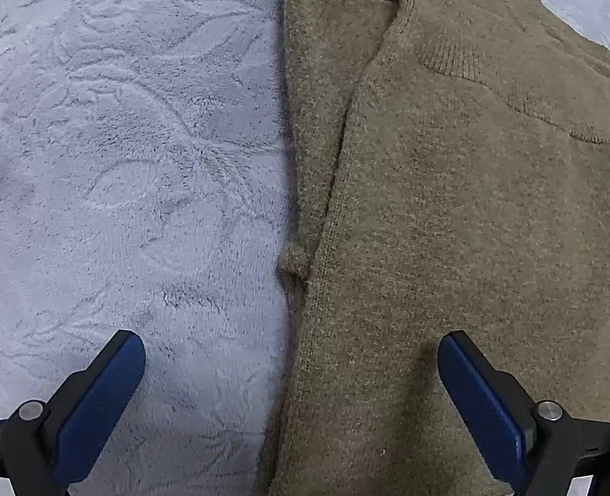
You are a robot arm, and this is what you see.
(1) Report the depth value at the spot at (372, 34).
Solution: That's 29.8 centimeters.
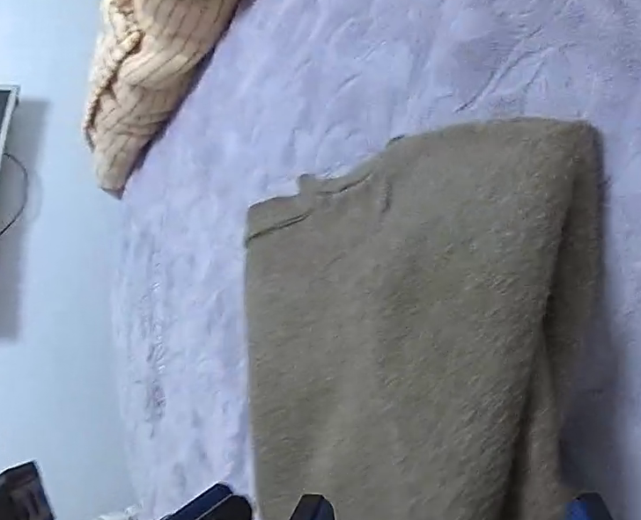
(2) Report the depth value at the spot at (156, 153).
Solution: That's 82.7 centimeters.
